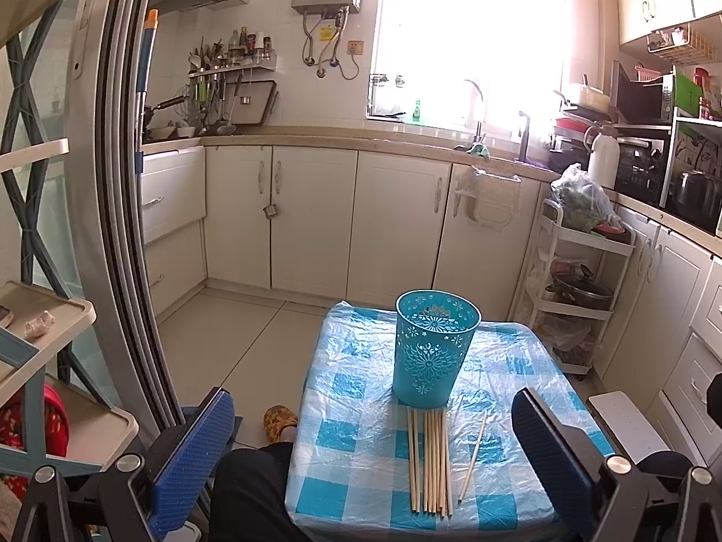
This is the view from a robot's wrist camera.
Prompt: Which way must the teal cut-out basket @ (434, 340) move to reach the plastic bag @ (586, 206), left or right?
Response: right

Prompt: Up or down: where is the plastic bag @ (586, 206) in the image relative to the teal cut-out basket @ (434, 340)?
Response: up

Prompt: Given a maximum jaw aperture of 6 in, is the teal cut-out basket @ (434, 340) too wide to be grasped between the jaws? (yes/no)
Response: no

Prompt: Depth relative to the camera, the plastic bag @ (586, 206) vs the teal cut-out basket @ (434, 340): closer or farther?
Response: farther

